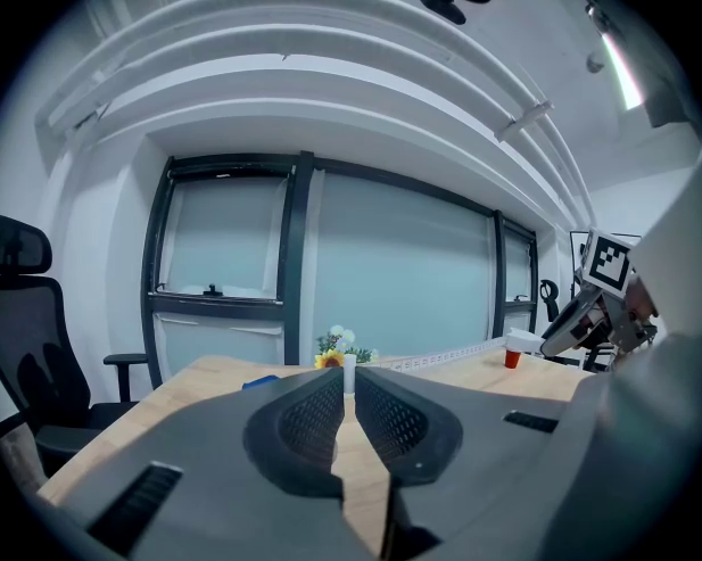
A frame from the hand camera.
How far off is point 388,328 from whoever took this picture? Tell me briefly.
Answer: From the lens, point 388,328 is about 41.0 inches away.
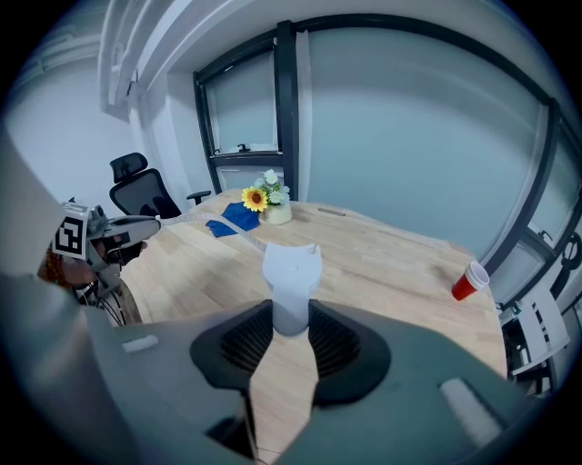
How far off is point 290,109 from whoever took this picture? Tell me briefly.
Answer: From the lens, point 290,109 is about 24.0 inches away.
